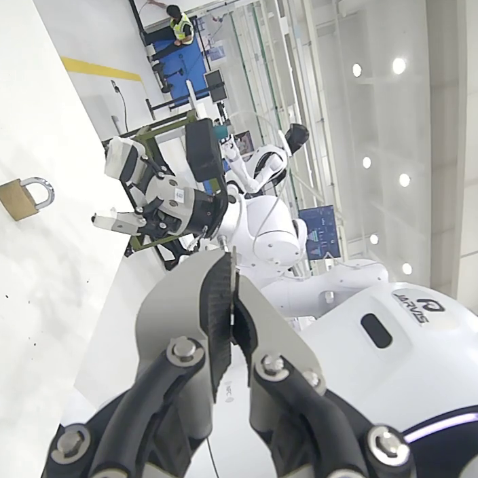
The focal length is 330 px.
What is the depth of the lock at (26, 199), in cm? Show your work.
True size ≈ 4.3 cm
Edges: (19, 179), (33, 215)
Apparent size = √((33 − 19)² + (215 − 179)²) = 39 px
Depth = focal length × true size / apparent size = 330 × 4.3 / 39 = 36.4 cm
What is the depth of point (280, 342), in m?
0.10
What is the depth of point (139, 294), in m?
2.35
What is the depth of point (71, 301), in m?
0.47
